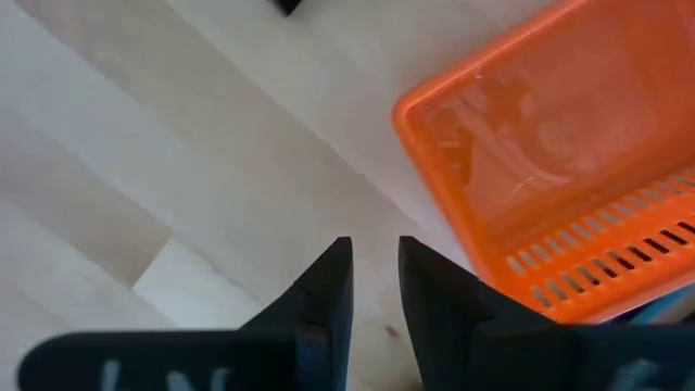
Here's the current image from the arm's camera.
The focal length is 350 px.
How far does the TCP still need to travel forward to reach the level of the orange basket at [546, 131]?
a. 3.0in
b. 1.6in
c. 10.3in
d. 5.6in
a. 3.0in
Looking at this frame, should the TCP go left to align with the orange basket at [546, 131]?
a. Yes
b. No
b. No
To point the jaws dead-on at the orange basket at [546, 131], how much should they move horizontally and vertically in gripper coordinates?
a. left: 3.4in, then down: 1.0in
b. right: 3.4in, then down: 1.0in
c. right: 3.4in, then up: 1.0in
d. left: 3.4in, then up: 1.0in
c. right: 3.4in, then up: 1.0in
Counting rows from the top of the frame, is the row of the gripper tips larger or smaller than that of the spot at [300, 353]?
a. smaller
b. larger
a. smaller
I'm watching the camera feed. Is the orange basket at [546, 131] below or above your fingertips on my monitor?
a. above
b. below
a. above
